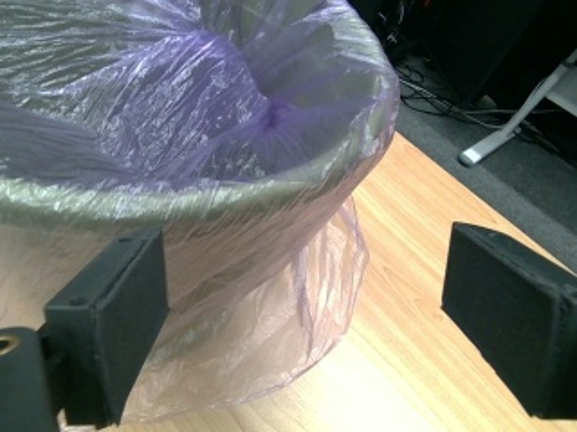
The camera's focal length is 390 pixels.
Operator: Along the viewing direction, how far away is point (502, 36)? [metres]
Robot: 1.49
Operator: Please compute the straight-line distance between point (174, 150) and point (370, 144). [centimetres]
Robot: 8
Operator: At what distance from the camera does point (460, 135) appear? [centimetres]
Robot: 176
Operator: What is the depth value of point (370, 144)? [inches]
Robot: 6
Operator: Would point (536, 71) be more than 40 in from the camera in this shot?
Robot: Yes.
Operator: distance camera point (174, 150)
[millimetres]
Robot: 169
